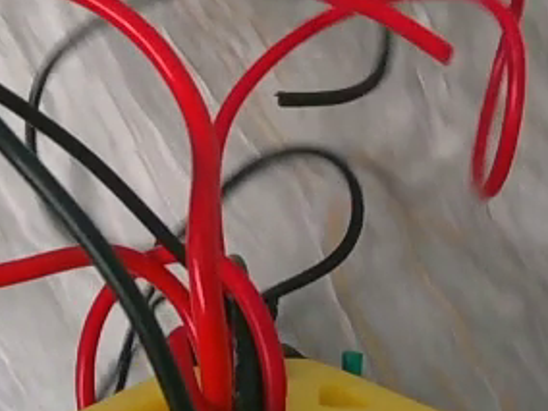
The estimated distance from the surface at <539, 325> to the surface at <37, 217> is 11.5 cm.
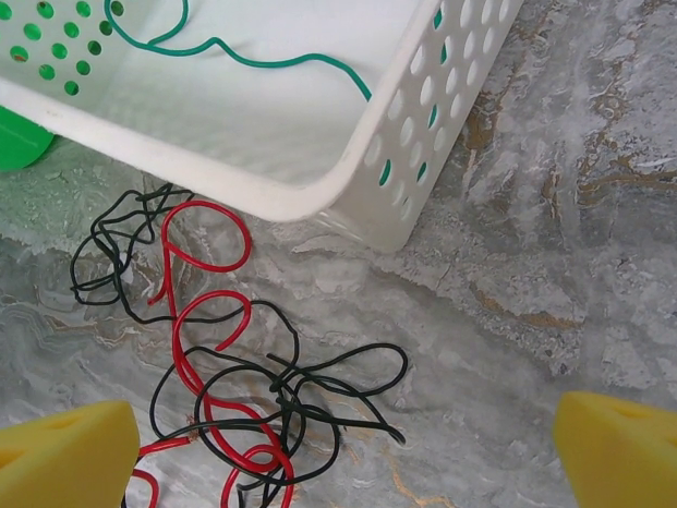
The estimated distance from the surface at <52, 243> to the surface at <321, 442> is 21.4 cm.
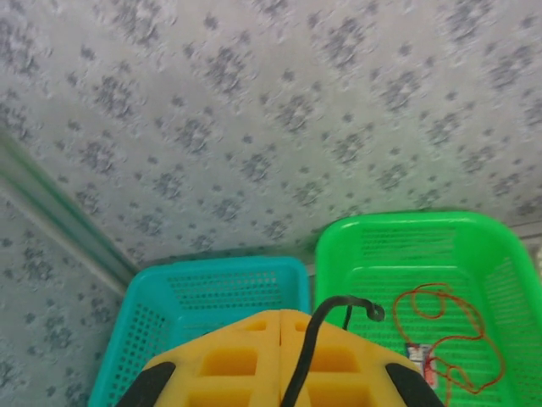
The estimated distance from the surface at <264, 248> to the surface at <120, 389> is 27.1 cm.
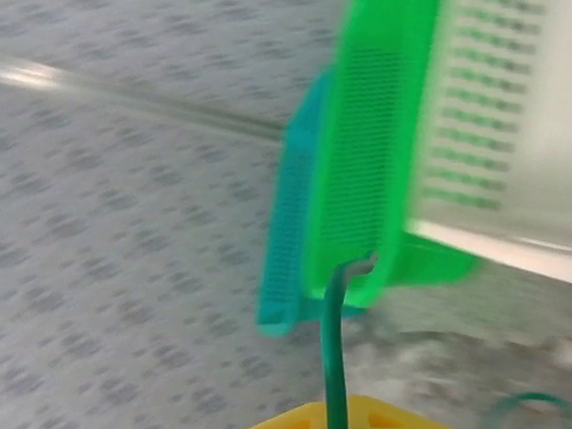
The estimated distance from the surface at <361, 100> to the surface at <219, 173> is 36.3 cm.
